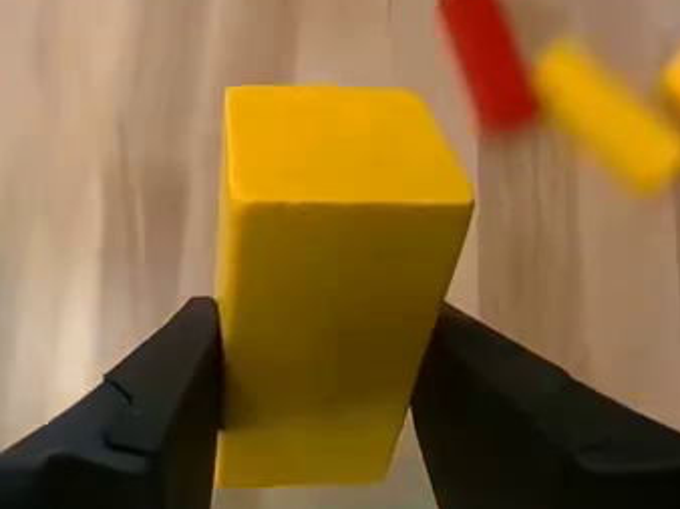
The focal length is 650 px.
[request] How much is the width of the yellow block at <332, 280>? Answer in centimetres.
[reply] Looks like 2.9 cm.
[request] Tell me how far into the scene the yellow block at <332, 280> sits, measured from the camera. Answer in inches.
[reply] Maybe 3.2 in.
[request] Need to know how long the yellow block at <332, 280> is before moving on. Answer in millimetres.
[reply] That's around 62 mm.
